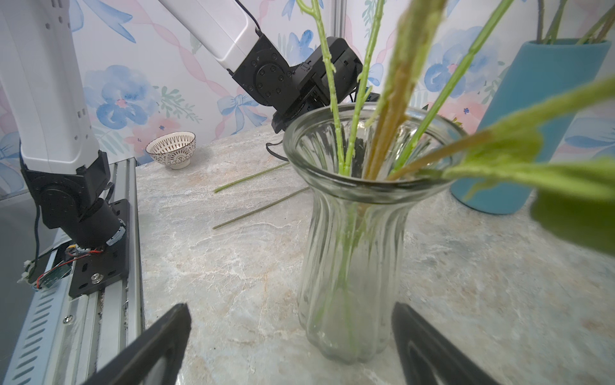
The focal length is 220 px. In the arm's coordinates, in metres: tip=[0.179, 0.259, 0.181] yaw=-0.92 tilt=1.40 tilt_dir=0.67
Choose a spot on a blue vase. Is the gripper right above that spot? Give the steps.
Blue vase: pixel (539, 68)
Where the gripper would land: below the image
Gap right in the image ≈ 0.294 m
Gap up in the image ≈ 0.234 m
Image right, in the arm's axes = (cos(yaw), sin(yaw)) = (cos(-0.92), sin(-0.92)) = (0.606, -0.796)
Image up, in the arm's axes = (-sin(yaw), cos(yaw)) = (0.796, 0.606)
Move = gap right × image right + gap up × image up = 0.294 × (0.606, -0.796) + 0.234 × (0.796, 0.606) = (0.364, -0.092) m
Goal = tip + move = (0.179, 0.259) + (0.364, -0.092) = (0.543, 0.167) m
Length of the move = √(0.364² + (-0.092)²) = 0.375 m
Lined up (within 0.02 m)? 0.375 ≥ 0.02, so no
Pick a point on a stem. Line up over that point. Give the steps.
Stem: pixel (223, 187)
Where the gripper would land: below the image
Gap right in the image ≈ -0.157 m
Gap up in the image ≈ 0.334 m
Image right, in the arm's axes = (cos(yaw), sin(yaw)) = (cos(-0.92), sin(-0.92)) = (0.606, -0.796)
Image up, in the arm's axes = (-sin(yaw), cos(yaw)) = (0.796, 0.606)
Move = gap right × image right + gap up × image up = -0.157 × (0.606, -0.796) + 0.334 × (0.796, 0.606) = (0.171, 0.327) m
Goal = tip + move = (0.179, 0.259) + (0.171, 0.327) = (0.350, 0.586) m
Length of the move = √(0.171² + 0.327²) = 0.369 m
Lined up before moving (within 0.02 m)? 0.369 ≥ 0.02, so no
